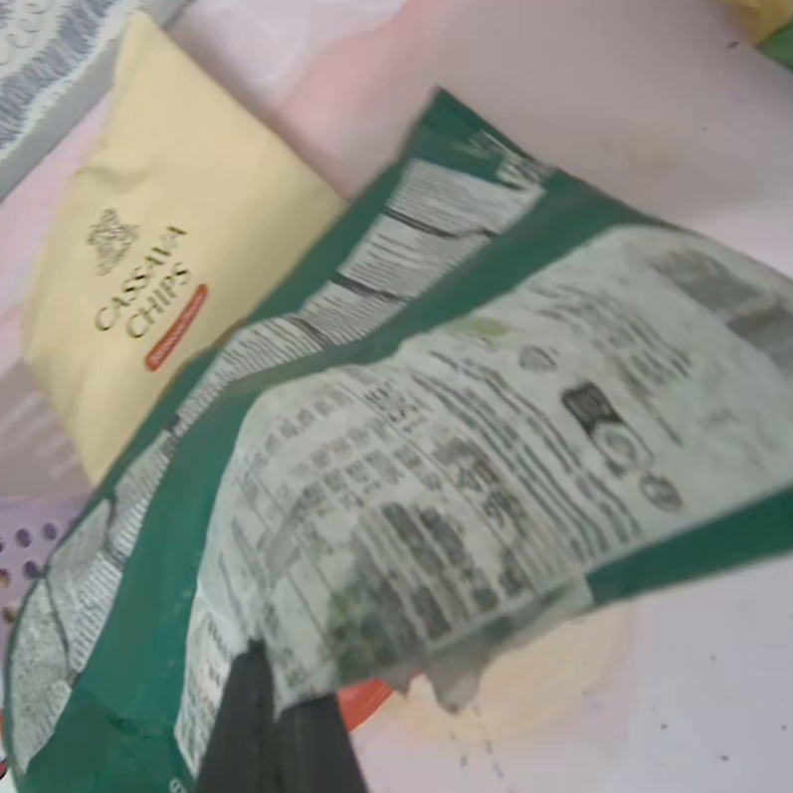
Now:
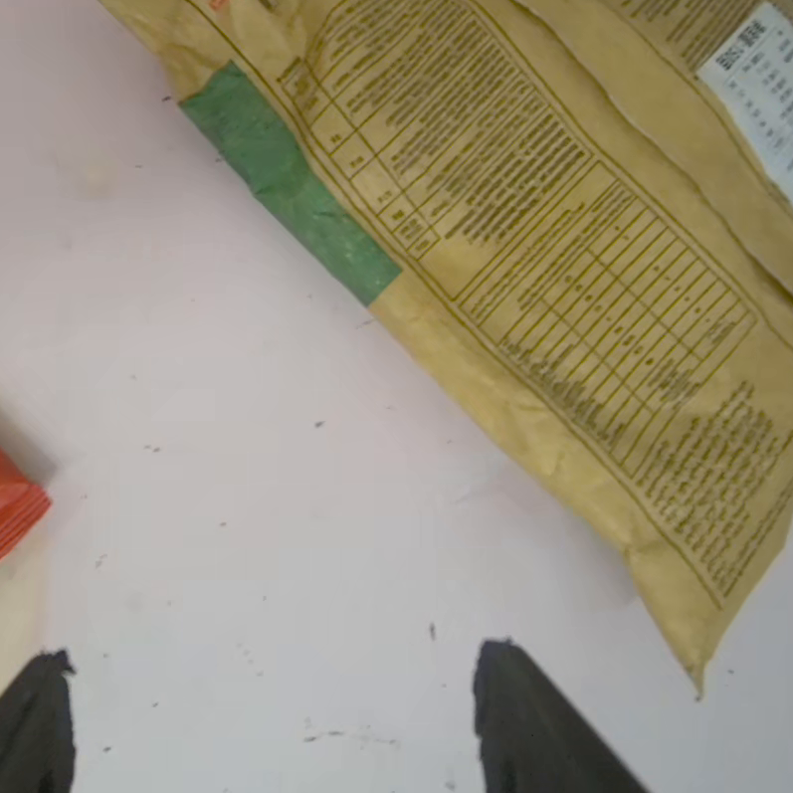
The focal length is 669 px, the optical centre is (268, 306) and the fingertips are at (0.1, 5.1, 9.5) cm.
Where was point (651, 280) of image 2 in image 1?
out of view
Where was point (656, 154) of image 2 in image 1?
out of view
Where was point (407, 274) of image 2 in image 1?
out of view
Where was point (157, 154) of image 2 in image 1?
[727, 110]
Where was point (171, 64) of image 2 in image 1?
[745, 3]
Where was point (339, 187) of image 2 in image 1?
out of view
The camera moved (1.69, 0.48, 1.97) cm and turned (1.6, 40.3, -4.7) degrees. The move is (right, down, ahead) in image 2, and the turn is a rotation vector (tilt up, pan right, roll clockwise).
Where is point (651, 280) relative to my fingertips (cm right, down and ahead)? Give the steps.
In image 1: out of view, so can't triangulate
Estimated depth ~ 20.8 cm
Right of the camera = (x - centre x) * depth / focal length = (651 - 268) * 20.8 / 669 = 11.9 cm
Down from the camera = (y - centre y) * depth / focal length = (280 - 306) * 20.8 / 669 = -0.8 cm
Offset = (right, down, depth) - fingertips = (11.9, -0.8, 20.8) - (0.1, 5.1, 9.5) = (11.8, -5.9, 11.3) cm
Would closing now pinch that exact spot? no
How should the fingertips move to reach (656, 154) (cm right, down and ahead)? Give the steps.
In image 1: out of view, so can't triangulate
Estimated depth ~ 21.5 cm
Right of the camera ~ 12.5 cm
Down from the camera ~ -4.5 cm
Offset = (right, down, depth) - fingertips = (12.5, -4.5, 21.5) - (0.1, 5.1, 9.5) = (12.4, -9.6, 12.0) cm
Would closing now pinch that exact spot? no
